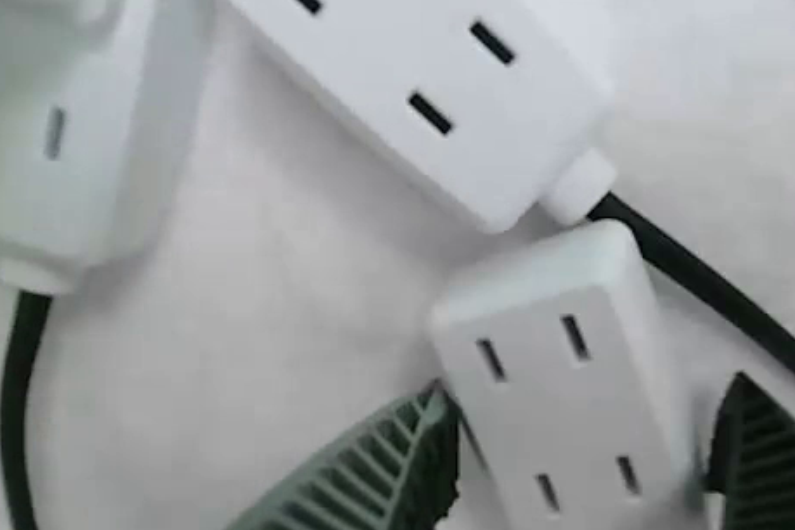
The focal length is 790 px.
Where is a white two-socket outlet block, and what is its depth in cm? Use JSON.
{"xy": [548, 340], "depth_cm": 9.9}
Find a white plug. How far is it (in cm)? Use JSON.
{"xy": [78, 14], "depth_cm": 9.4}
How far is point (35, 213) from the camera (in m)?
0.10
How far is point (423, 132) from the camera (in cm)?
9.4
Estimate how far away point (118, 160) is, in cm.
10.0
